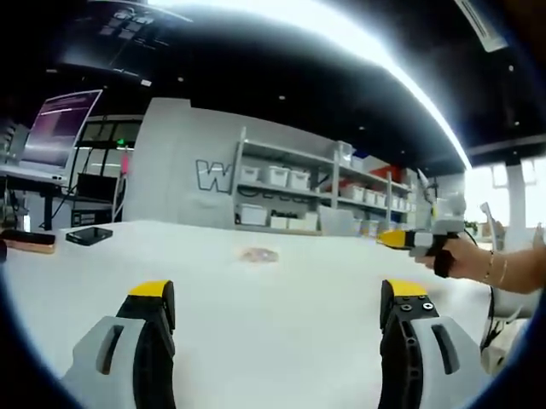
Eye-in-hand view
Prompt: Pixel 406,302 and pixel 208,291: how much farther off is the second one in centimeters? Roughly is fine. Format: JSON
Response: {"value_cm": 15}

Prompt: How far into the scene is the grey wall at pixel 176,162, counting from the camera in centimeters? Roughly is fine. Format: JSON
Response: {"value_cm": 246}

Prompt: Report the depth value at the resealable bag at pixel 258,255. Report lengths in centimeters. Roughly is fine. Format: JSON
Response: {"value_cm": 47}

Prompt: Depth of pixel 357,150 from the viewer in centimeters? Roughly is fine. Format: JSON
Response: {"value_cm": 374}

Prompt: How far is the resealable bag at pixel 258,255 located from the grey wall at pixel 176,162 in centimeters? Roughly is fine. Format: JSON
Response: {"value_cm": 261}

Prompt: Which is nearer in depth, pixel 175,133 or pixel 198,200? Format: JSON
Response: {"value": "pixel 198,200"}

Prompt: Could you estimate how far pixel 323,307 is from the camera in centimeters? Roughly is fine. Format: JSON
Response: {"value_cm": 20}

